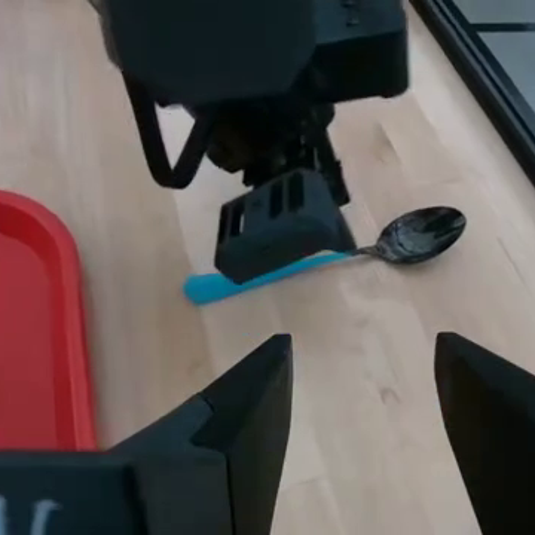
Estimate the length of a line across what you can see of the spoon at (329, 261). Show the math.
Actual size ≈ 19.5 cm
Opposite edges: (194, 301), (465, 222)
Apparent size = sqrt((465 - 194)^2 + (301 - 222)^2) = 282 px
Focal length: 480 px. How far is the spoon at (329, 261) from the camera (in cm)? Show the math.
Depth = focal length * actual size / apparent size = 480 * 19.5 / 282 = 33.2 cm
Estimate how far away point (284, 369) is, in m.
0.091
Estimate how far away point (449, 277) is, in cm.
34.1
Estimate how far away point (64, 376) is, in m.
0.248
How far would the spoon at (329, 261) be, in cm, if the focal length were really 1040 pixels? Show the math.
Depth = focal length * actual size / apparent size = 1040 * 19.5 / 282 = 71.9 cm
